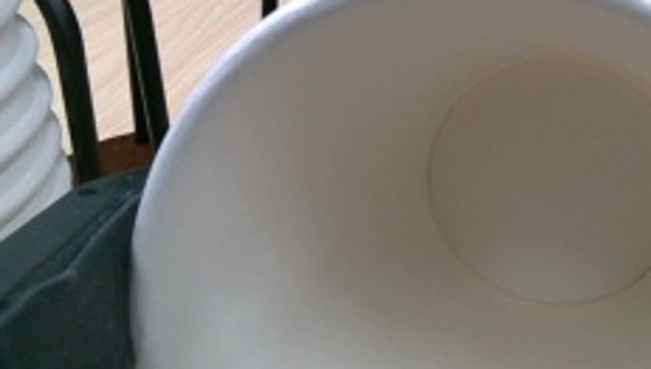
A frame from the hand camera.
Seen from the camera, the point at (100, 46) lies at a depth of 42.7 centimetres.
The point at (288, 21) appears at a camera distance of 5.8 centimetres.
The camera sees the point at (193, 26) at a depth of 46.1 centimetres.
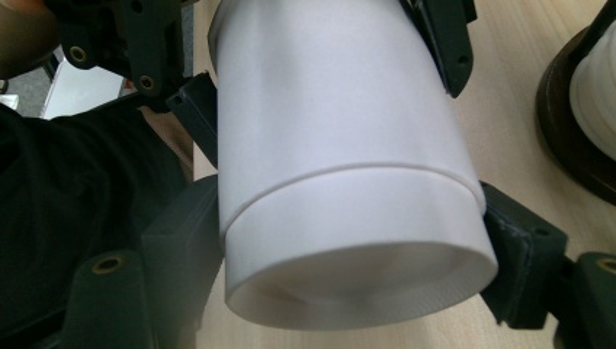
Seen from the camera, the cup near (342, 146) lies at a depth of 5.6 centimetres.
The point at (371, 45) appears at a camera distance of 6.7 centimetres.
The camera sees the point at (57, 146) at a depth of 25.5 centimetres.
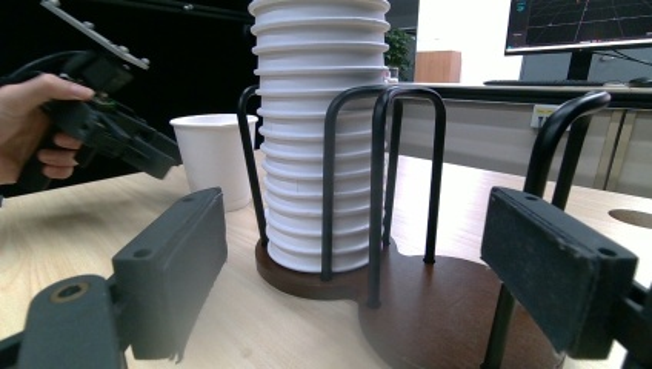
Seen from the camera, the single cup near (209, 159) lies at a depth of 34.1 centimetres.
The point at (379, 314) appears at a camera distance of 18.4 centimetres.
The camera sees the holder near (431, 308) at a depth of 18.7 centimetres.
